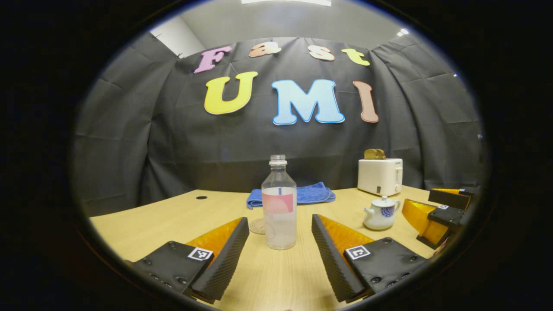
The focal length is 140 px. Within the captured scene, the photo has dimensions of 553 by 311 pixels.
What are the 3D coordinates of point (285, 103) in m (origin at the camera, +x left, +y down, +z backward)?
(-0.050, -0.334, -0.686)

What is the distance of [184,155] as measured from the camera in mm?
721

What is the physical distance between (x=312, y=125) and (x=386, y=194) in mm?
516

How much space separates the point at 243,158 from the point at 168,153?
0.56 metres

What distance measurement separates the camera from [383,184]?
0.42 meters

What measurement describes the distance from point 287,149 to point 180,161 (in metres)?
0.67

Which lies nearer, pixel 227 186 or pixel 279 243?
pixel 279 243

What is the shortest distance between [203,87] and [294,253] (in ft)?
3.50

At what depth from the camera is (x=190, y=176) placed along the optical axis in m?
0.74

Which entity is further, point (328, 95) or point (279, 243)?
point (328, 95)

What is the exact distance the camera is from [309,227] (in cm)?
32.4

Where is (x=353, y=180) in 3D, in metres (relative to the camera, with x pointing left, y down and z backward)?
(-0.425, 0.144, -0.667)

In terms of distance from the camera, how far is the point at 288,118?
0.68m

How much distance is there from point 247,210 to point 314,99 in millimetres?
697

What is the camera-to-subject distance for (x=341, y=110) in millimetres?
673

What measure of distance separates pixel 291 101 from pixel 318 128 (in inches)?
8.61

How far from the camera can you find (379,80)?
0.67 metres

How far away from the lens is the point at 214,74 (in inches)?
28.93

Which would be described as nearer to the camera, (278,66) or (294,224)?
(294,224)

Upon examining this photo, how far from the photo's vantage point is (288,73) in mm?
700

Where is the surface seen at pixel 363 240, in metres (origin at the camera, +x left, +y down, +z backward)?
(-0.071, 0.076, -0.076)
